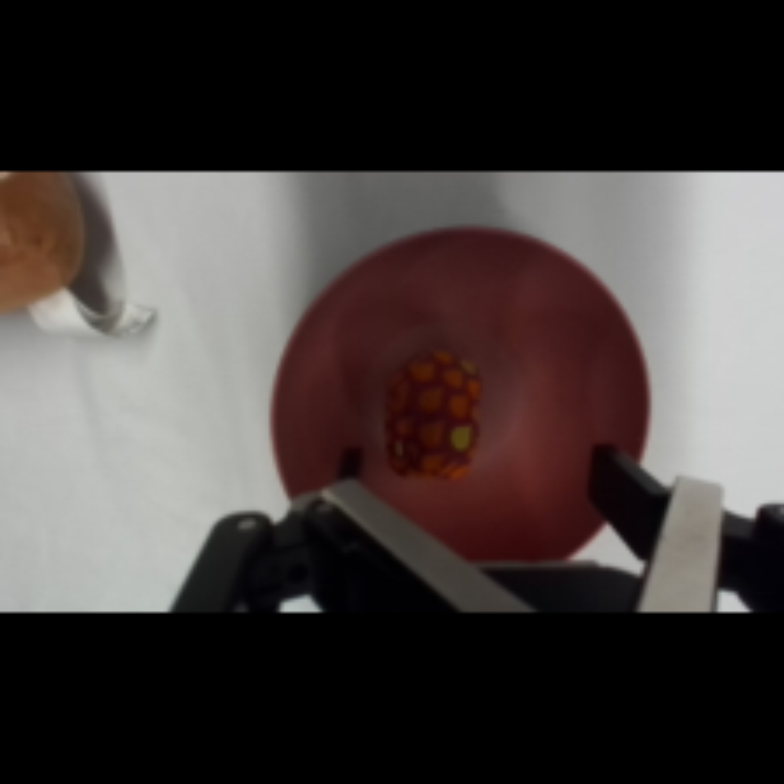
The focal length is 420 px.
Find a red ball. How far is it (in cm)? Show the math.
Location: (435, 418)
Edge pixels: (434, 351), (434, 477)
Size in the image = 477 - 351 = 126 px
Physical size ~ 6.0 cm
Distance from the camera = focal length * physical size / size in the image = 420 * 6.0 / 126 = 20.0 cm
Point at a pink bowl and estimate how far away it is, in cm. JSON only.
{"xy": [544, 334], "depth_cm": 22.3}
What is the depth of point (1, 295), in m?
0.180
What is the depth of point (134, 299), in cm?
22.8
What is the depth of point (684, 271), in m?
0.239
